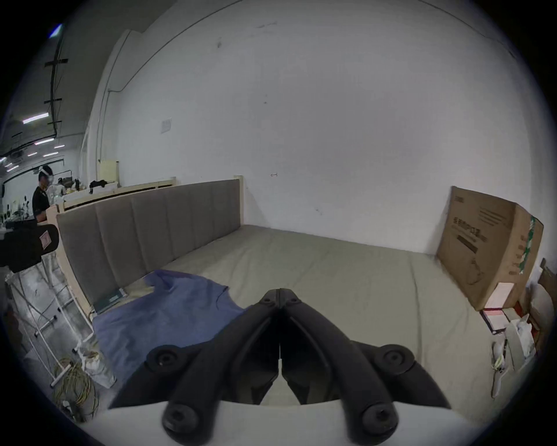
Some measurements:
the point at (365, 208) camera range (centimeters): 95
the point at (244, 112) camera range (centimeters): 106
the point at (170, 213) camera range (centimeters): 66
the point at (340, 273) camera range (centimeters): 68
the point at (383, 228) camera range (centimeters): 93
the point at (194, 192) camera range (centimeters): 79
